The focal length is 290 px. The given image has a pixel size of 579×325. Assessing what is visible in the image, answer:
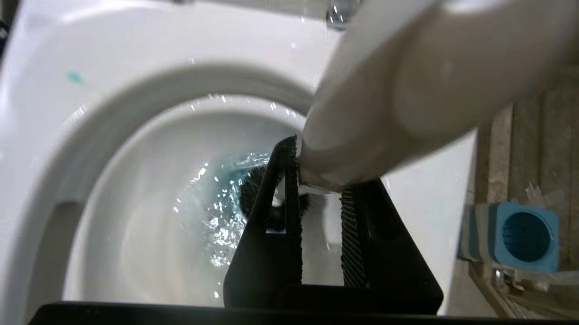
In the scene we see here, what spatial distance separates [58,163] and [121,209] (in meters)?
0.090

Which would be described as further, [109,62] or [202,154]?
[202,154]

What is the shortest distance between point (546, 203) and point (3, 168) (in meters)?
0.723

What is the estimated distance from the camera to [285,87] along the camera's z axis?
0.253 meters

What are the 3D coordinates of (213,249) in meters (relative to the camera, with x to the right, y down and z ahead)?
(-0.099, 0.110, 0.370)

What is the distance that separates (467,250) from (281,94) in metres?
0.481

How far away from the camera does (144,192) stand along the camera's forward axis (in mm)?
320

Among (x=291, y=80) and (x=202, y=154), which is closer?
(x=291, y=80)

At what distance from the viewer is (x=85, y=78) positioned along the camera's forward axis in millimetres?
234

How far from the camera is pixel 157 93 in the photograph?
257 mm

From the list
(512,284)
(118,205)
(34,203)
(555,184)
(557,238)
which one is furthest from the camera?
(555,184)

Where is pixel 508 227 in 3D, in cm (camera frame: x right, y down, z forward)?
(35.9, 10.7, 48.0)

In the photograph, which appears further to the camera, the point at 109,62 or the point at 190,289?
the point at 190,289

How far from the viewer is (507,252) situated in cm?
46.2

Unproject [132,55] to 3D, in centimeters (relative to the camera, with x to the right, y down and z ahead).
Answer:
(-13.0, -8.8, 23.7)

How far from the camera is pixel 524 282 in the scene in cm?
52.3

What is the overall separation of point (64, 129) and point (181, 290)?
216mm

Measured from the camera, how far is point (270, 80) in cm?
24.9

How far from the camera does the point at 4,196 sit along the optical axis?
217 mm

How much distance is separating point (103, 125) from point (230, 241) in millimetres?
208

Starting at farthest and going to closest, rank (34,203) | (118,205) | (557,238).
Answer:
1. (557,238)
2. (118,205)
3. (34,203)

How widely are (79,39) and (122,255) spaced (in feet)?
0.703

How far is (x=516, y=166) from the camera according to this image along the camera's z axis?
0.609 meters
